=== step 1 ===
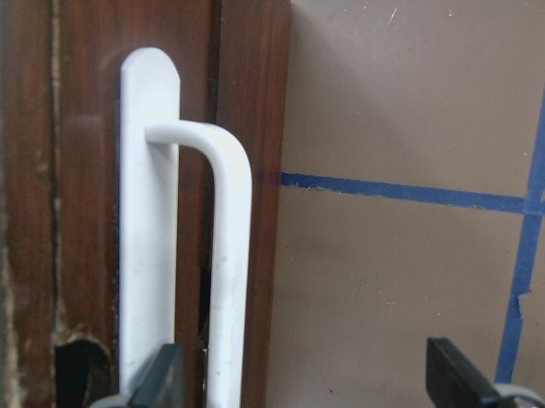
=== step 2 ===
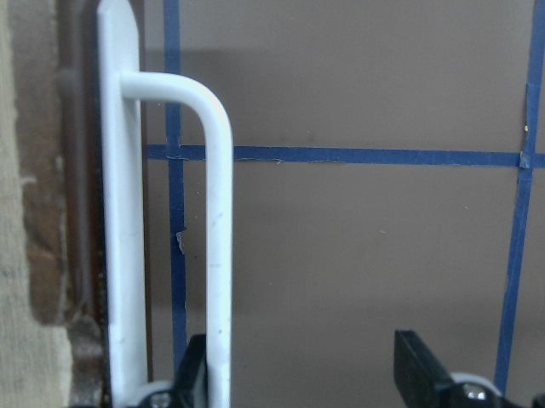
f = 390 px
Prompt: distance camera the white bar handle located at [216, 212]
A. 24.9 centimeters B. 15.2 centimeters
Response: B

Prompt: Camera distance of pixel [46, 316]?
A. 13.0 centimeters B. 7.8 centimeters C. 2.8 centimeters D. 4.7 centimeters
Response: A

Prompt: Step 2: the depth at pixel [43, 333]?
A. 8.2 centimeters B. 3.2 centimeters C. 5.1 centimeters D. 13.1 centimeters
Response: D

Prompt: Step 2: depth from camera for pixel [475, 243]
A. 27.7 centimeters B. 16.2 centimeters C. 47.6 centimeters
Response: A

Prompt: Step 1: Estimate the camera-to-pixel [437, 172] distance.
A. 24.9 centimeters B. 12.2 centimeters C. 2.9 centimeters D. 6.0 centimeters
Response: A

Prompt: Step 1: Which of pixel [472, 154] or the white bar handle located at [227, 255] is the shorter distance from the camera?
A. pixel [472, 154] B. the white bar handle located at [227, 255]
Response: B

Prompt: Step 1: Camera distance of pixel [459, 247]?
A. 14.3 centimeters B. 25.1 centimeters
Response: B

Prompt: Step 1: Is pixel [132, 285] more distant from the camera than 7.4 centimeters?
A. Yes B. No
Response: A

